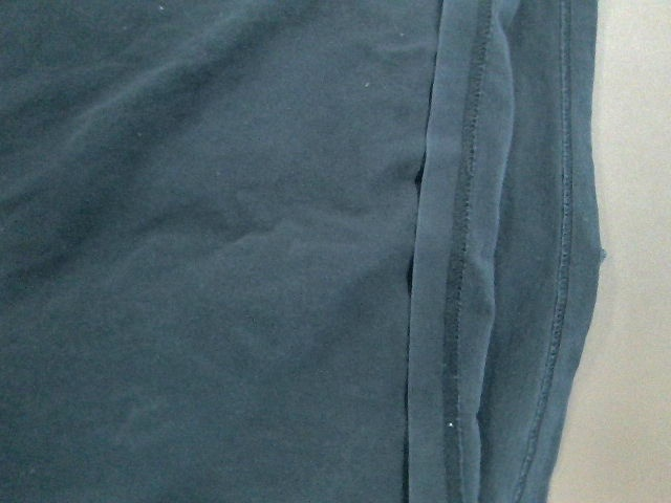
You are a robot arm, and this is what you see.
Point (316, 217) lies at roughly 20.9cm from the camera.
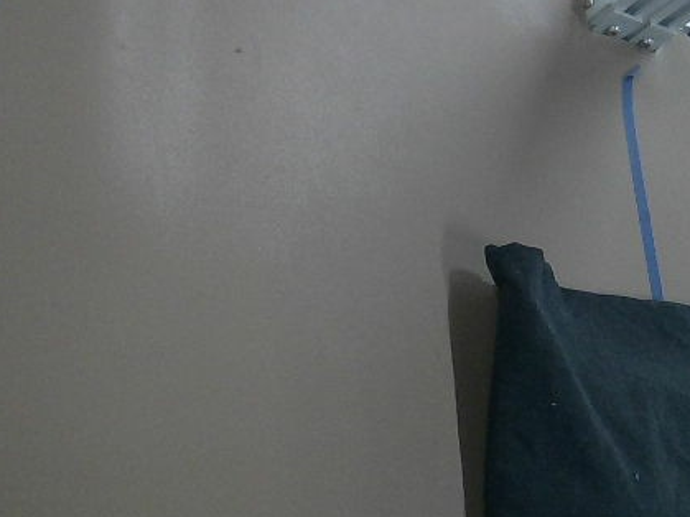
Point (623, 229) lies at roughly 48.8cm from the camera.
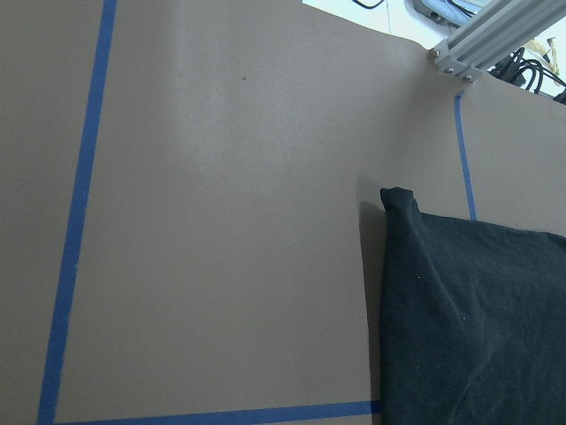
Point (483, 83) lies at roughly 54.8cm from the camera.
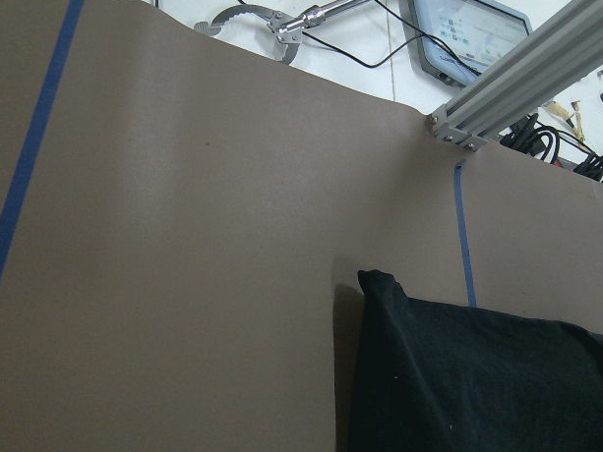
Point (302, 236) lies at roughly 39.0cm from the camera.
